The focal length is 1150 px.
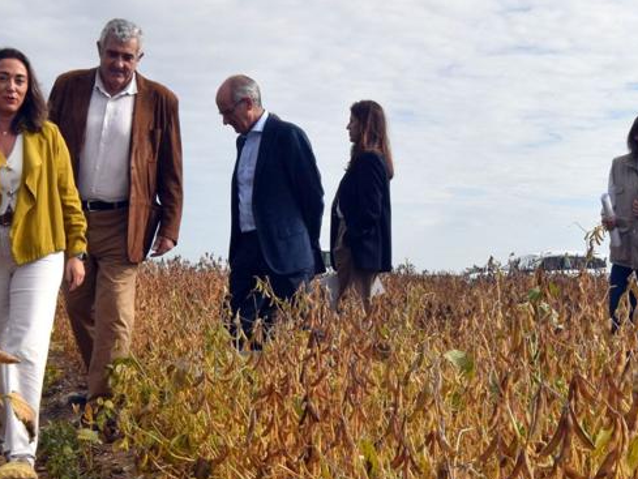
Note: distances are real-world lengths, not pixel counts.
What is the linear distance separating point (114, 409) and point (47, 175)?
4.05 feet

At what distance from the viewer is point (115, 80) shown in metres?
5.93

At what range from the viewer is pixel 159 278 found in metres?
12.1

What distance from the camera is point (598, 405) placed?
2.04 meters

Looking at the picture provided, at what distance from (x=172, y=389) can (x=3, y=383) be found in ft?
2.52

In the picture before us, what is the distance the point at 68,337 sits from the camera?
33.5 ft

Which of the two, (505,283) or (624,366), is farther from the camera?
(505,283)

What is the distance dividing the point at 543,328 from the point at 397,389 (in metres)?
0.50

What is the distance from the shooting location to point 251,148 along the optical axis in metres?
6.38

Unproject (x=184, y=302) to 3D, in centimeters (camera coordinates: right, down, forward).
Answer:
(-101, 47, 855)

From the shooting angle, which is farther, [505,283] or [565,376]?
[505,283]

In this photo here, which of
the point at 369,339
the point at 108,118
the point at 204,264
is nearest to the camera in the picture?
the point at 369,339

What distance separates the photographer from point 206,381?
5.01 m

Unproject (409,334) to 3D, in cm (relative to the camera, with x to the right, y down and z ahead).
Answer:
(37, 40, 473)

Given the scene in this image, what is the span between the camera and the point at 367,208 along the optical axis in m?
6.72

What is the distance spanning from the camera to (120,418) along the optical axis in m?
5.19

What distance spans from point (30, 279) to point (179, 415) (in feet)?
2.88

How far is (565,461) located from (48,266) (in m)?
3.50

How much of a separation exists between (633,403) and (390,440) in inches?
56.7

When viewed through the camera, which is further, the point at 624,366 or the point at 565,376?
the point at 565,376

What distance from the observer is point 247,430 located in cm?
419

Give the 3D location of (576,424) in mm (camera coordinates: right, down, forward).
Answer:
(368, 265, 1632)

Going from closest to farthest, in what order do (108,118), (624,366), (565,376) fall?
(624,366), (565,376), (108,118)
